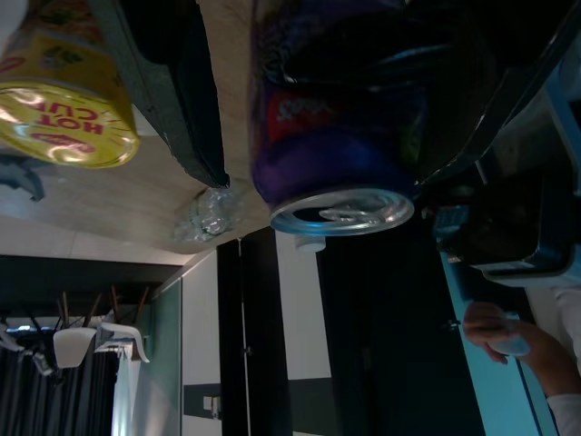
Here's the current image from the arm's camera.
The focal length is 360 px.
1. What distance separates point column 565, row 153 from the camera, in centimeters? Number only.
16.0
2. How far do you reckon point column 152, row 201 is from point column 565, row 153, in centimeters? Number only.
54.6
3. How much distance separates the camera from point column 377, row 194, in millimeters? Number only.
113
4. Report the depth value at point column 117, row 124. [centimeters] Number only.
24.5
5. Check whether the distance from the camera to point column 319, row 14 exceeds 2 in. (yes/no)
Yes
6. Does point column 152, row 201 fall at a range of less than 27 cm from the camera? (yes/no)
No
